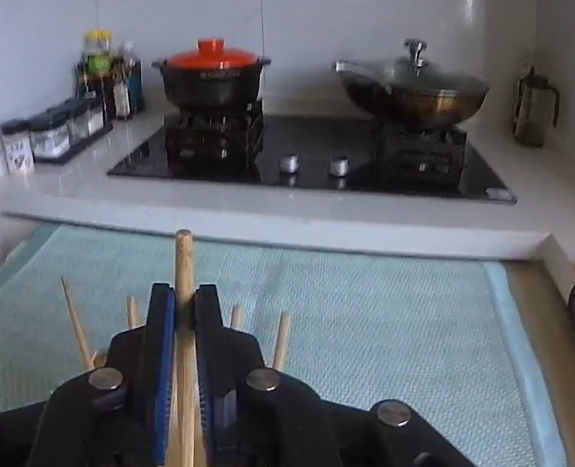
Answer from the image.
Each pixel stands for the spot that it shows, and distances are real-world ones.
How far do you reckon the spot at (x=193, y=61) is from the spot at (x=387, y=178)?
Approximately 44 centimetres.
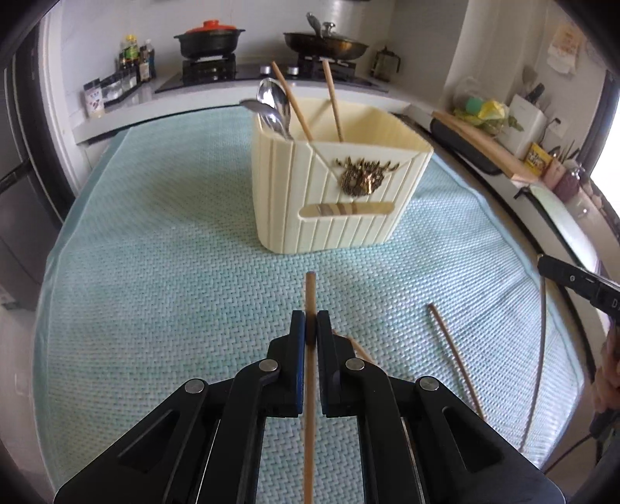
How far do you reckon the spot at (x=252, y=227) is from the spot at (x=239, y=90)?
Approximately 45 centimetres.
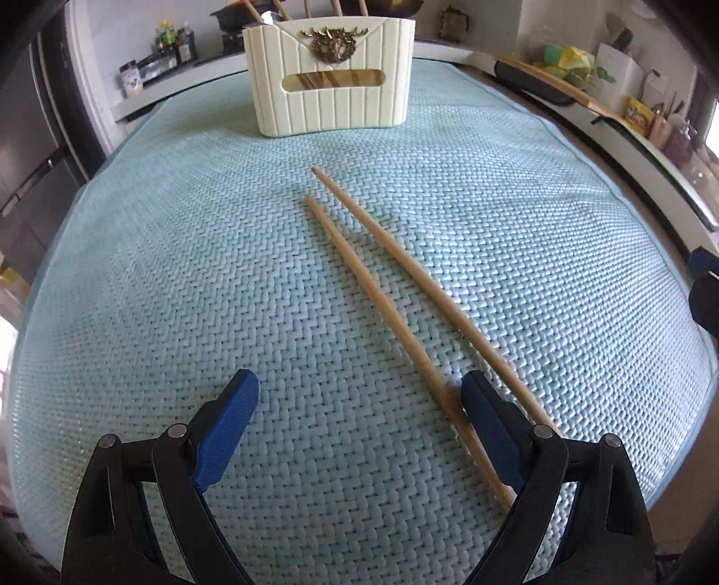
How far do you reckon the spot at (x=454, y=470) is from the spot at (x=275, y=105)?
Approximately 31 centimetres.
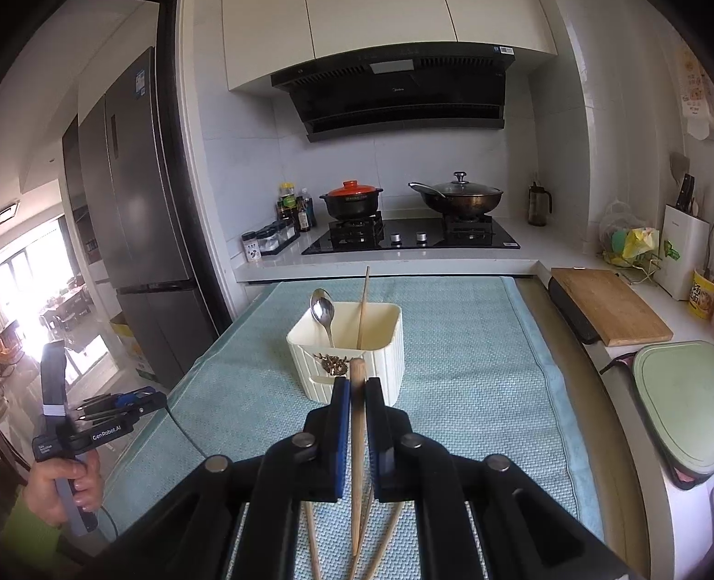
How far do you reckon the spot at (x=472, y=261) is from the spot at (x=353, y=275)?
Approximately 37 centimetres.
